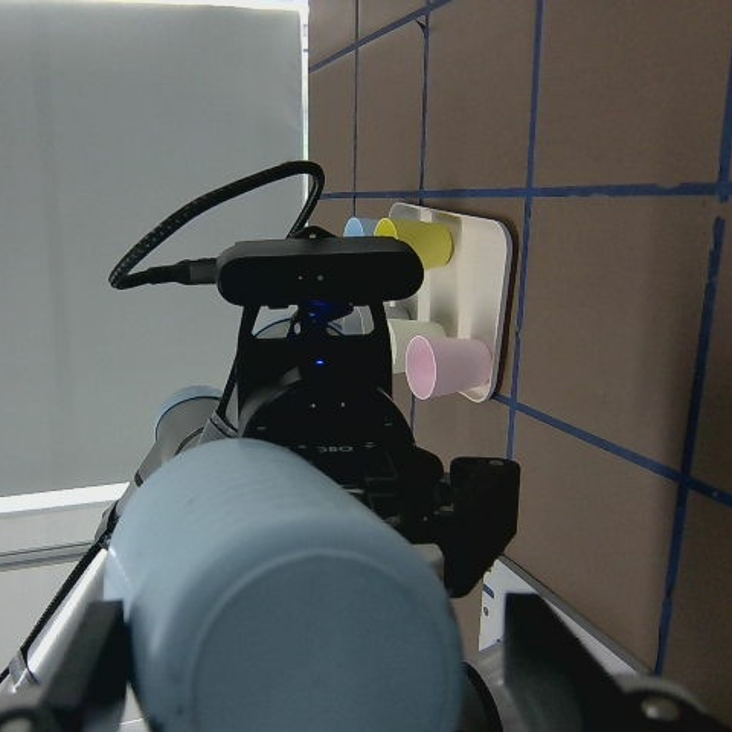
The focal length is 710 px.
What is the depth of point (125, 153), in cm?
220.3
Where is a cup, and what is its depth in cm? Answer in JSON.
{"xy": [444, 366], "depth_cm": 82.6}
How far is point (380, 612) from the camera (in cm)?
13.9
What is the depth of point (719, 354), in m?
0.56
